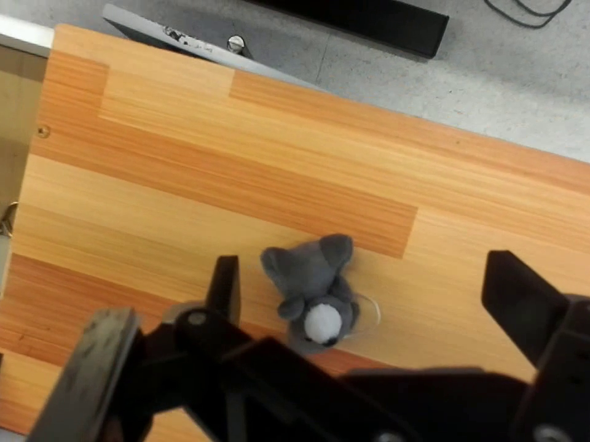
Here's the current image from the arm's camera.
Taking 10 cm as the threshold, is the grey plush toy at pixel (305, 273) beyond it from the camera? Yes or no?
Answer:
yes
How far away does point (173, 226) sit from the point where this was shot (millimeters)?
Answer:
around 256 mm
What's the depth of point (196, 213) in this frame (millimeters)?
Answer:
around 254 mm
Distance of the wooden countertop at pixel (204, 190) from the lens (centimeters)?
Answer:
around 25.3 cm
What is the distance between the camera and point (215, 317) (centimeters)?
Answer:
around 11.5 cm
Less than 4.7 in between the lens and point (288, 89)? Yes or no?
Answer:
no
